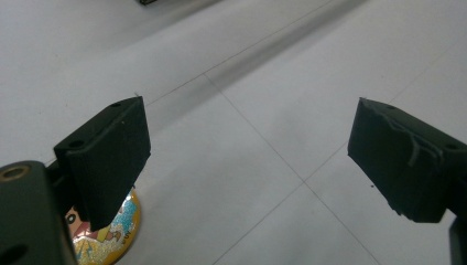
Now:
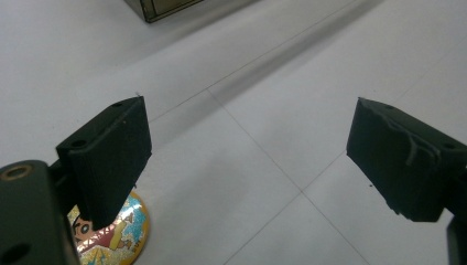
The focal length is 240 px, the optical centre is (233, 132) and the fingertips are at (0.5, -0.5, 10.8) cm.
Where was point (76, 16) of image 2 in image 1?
out of view
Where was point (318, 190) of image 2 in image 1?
[322, 180]
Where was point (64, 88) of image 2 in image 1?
[53, 72]
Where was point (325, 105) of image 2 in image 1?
[329, 91]
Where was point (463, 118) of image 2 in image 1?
out of view
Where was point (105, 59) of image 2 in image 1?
[97, 41]
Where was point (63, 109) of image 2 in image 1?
[51, 94]
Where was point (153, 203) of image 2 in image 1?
[145, 193]
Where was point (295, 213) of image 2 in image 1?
[297, 204]
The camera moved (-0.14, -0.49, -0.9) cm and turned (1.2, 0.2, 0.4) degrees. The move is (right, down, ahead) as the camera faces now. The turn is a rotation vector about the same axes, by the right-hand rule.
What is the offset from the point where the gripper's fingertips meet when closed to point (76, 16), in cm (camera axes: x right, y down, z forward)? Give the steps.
Match in image 1: out of view, so can't triangulate
Estimated depth ≈ 19.6 cm
Right of the camera ≈ -13.0 cm
Down from the camera ≈ -9.6 cm
Offset = (right, down, depth) - fingertips = (-13.0, -9.6, 19.6) - (0.5, -0.5, 10.8) = (-13.5, -9.1, 8.8) cm
Between the fingers? no
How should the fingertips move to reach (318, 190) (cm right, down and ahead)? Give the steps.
Match in image 1: (322, 180)
Lens distortion: small
Corrected for the turn = (322, 180) rotated by (-1.2, -0.2, -0.4) degrees = (322, 185)
Shift in y = 185 - 190 = -5 px, too small to triangulate
Estimated depth ≈ 14.1 cm
Right of the camera = (x - centre x) * depth / focal length = (318 - 233) * 14.1 / 240 = 5.0 cm
Down from the camera = (y - centre y) * depth / focal length = (190 - 132) * 14.1 / 240 = 3.4 cm
Offset = (right, down, depth) - fingertips = (5.0, 3.4, 14.1) - (0.5, -0.5, 10.8) = (4.5, 3.9, 3.3) cm
Between the fingers? no
